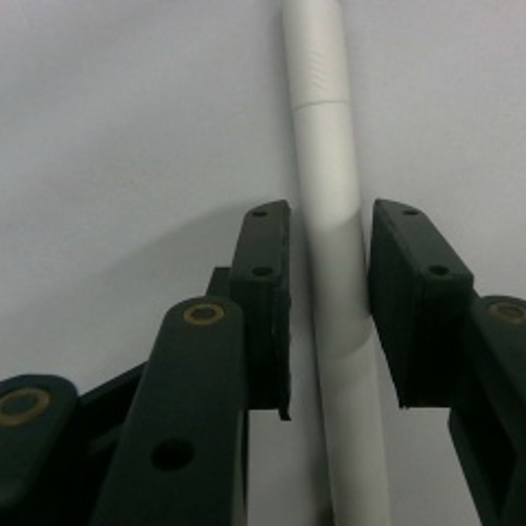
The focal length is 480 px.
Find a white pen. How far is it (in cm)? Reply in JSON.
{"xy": [316, 42], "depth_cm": 8.9}
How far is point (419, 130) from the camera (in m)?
0.111
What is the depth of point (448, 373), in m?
0.077
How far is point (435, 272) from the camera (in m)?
0.074
